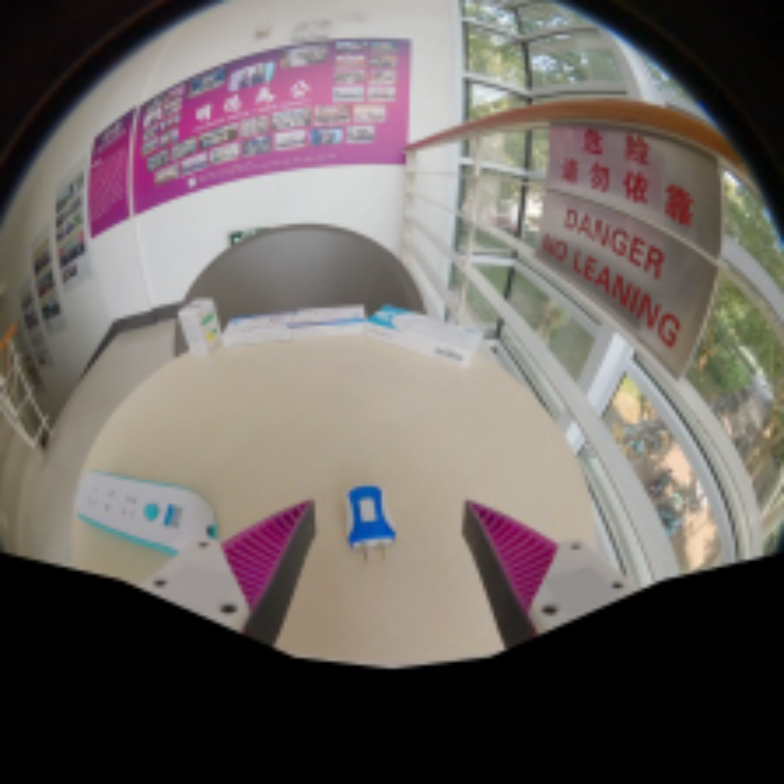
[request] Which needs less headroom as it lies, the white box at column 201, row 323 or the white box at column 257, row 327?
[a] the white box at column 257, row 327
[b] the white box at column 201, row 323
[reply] [a]
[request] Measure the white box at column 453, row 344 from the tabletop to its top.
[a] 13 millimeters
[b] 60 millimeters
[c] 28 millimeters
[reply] [c]
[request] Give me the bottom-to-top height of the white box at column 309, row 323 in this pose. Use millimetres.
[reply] 23 millimeters.
